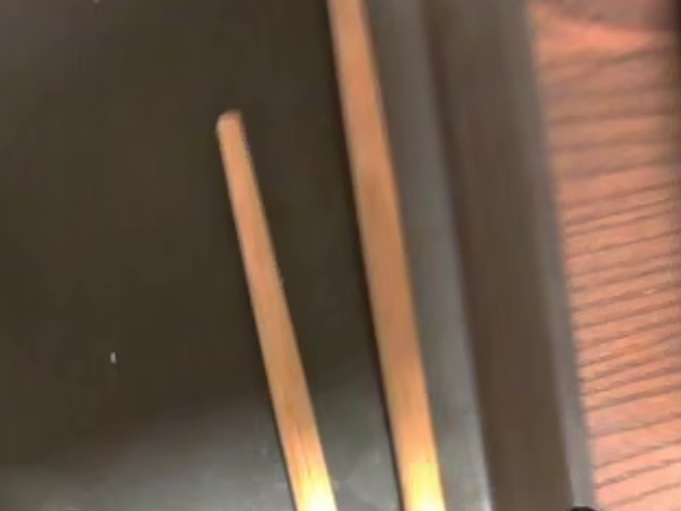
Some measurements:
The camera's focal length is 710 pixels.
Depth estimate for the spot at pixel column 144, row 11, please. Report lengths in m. approx. 0.127 metres
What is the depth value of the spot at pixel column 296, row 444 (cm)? approx. 12.8 centimetres
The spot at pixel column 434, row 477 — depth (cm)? approx. 13.5 centimetres
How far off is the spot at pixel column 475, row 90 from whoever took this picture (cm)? approx. 14.4 centimetres
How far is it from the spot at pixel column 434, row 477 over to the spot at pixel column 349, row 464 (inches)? approx. 0.7 inches
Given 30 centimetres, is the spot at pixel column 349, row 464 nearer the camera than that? yep
